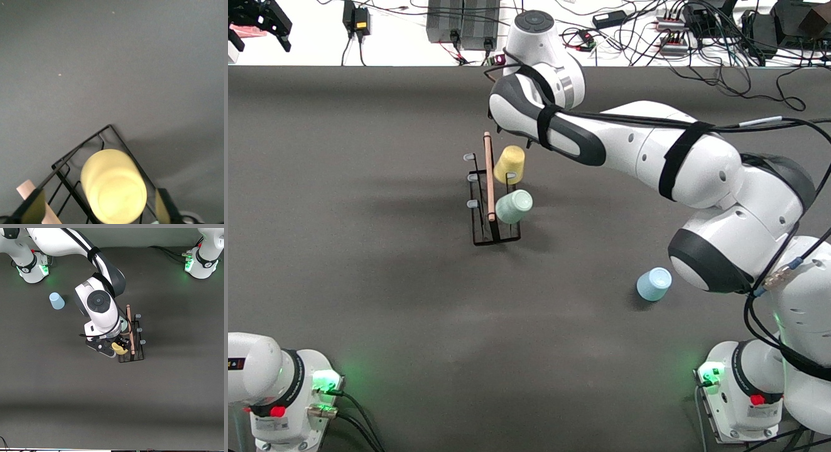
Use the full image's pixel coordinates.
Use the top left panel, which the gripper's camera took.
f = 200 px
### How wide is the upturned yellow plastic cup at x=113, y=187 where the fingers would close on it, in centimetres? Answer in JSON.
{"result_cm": 6.3}

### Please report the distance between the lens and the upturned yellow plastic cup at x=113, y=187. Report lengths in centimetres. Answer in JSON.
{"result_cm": 19.5}

